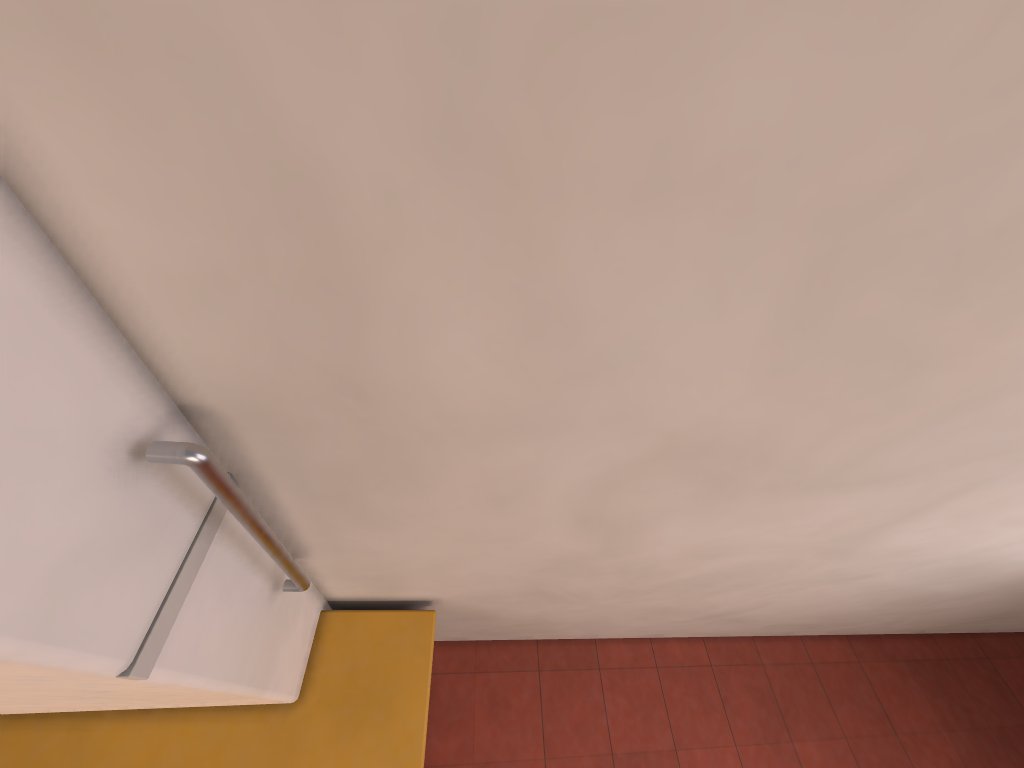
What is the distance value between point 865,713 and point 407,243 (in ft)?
10.66

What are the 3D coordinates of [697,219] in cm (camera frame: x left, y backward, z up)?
(-15.0, -30.9, 13.3)

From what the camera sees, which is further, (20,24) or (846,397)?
(846,397)

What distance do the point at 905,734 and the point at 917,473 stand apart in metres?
2.57

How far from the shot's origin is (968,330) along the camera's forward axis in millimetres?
414

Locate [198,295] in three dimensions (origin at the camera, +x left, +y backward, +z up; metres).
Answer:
(0.284, -0.345, 0.080)

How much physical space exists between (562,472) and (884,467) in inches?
21.88

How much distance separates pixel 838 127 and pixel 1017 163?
155 millimetres

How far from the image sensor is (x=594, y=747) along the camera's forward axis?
1760mm

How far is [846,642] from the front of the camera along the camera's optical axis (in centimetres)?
227.9

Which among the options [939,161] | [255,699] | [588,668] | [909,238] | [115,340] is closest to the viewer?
[939,161]

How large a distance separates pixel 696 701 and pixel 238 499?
2.44 m

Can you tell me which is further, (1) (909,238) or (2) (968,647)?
(2) (968,647)

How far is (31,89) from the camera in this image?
0.23 m

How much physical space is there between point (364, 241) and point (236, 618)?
0.72 meters

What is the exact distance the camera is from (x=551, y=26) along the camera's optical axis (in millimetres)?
219

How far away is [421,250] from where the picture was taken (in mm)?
320

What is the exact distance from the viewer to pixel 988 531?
932mm

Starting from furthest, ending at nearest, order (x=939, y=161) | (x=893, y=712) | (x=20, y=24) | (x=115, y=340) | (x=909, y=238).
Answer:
(x=893, y=712)
(x=115, y=340)
(x=909, y=238)
(x=939, y=161)
(x=20, y=24)

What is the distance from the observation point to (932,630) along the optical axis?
230.8 centimetres

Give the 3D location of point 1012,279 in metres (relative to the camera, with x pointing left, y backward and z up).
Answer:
(-0.479, -0.365, 0.100)

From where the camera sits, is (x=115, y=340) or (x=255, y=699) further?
(x=255, y=699)

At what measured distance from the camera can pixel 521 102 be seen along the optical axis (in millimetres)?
245
